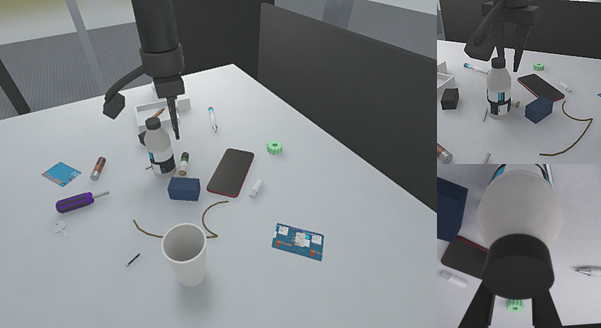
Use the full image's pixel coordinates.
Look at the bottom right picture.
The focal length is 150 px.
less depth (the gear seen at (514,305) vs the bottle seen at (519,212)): The bottle.
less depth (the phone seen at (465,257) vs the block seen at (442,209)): The block.
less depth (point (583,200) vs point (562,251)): Point (583,200).
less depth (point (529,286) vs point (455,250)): Point (529,286).
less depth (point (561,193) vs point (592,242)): Point (561,193).
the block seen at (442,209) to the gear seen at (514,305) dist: 24.8 cm.
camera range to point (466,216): 20.1 cm.
